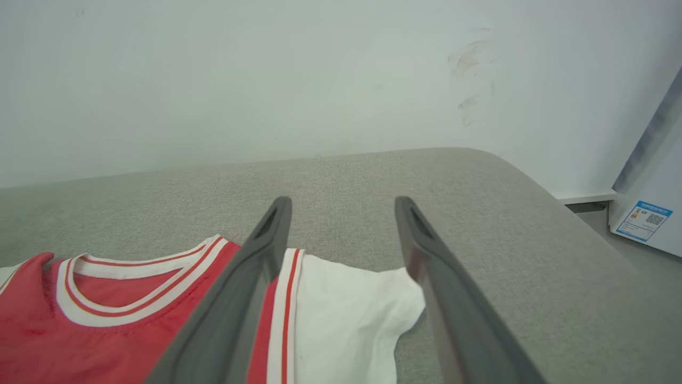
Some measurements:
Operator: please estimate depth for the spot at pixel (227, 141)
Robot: 58.7cm or so.
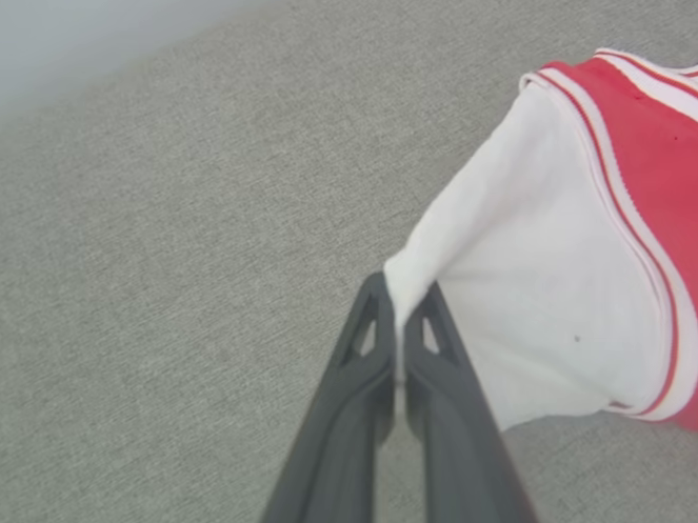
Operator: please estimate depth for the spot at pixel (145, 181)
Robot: 30.1cm or so.
